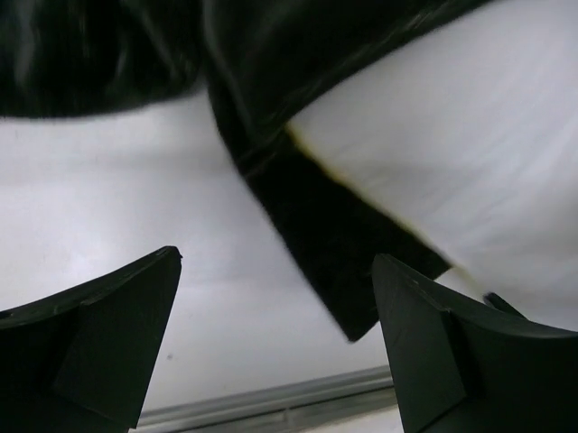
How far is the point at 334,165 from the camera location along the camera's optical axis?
0.23 m

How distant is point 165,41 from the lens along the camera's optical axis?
0.17m

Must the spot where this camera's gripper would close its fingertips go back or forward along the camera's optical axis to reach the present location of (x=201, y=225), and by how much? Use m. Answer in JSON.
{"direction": "forward", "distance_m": 0.074}

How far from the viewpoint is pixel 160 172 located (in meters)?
0.21

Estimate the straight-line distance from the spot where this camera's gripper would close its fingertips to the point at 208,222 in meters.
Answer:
0.09

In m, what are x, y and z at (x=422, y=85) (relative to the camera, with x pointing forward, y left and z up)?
(0.227, -0.086, 0.087)

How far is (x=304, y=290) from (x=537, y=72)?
0.729ft

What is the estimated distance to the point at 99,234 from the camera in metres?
0.21

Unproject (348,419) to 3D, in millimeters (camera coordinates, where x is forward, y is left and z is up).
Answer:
(304, -51, -173)

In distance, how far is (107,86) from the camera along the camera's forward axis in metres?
0.18

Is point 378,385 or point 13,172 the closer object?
point 13,172

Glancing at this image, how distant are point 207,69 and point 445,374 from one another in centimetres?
18.0

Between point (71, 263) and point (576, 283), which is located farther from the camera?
point (576, 283)

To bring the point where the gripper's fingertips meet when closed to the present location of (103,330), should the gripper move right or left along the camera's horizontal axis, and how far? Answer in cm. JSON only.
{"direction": "left", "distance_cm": 4.2}

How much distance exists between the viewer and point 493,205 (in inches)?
10.66

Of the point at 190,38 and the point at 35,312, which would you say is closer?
the point at 35,312

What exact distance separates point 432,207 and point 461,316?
0.19 metres

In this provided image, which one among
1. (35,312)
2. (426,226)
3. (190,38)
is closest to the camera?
(35,312)

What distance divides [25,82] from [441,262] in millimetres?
288

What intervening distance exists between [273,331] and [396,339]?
0.16 metres

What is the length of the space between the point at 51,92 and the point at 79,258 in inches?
3.72

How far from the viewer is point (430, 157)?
244 mm

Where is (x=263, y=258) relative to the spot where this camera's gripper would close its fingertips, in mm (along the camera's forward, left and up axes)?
(91, 11, -9)

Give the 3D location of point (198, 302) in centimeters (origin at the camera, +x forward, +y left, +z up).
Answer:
(23.9, 6.1, -5.6)

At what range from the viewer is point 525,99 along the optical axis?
0.809 ft

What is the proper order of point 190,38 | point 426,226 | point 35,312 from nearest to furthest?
point 35,312
point 190,38
point 426,226

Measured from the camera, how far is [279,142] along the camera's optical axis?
8.56 inches
